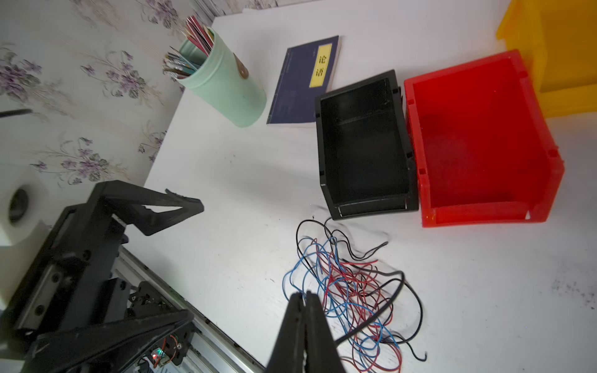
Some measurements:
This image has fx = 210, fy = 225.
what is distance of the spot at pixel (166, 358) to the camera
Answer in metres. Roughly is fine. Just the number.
0.40
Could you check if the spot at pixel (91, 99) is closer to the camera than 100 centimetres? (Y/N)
Y
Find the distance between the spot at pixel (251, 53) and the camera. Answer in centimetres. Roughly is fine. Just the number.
55
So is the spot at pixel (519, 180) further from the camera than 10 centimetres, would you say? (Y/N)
Y
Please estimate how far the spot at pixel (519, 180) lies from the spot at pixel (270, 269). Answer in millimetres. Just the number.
371
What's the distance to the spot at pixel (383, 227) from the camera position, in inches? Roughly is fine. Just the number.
13
